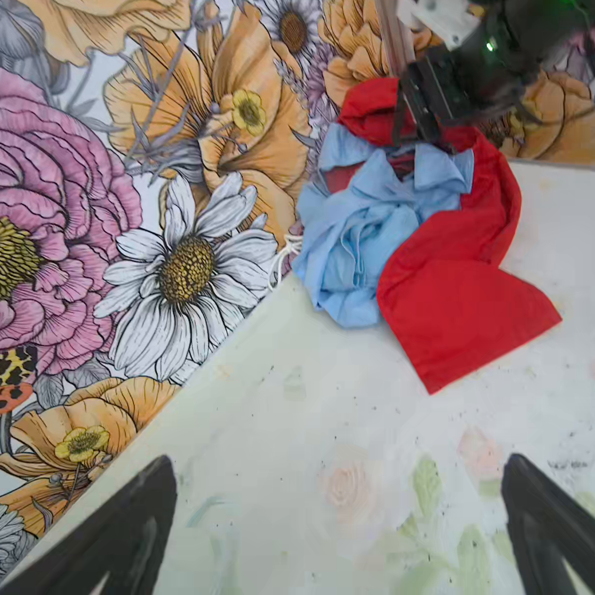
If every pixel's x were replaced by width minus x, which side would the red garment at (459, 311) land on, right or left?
left
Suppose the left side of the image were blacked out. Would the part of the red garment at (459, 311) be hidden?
no
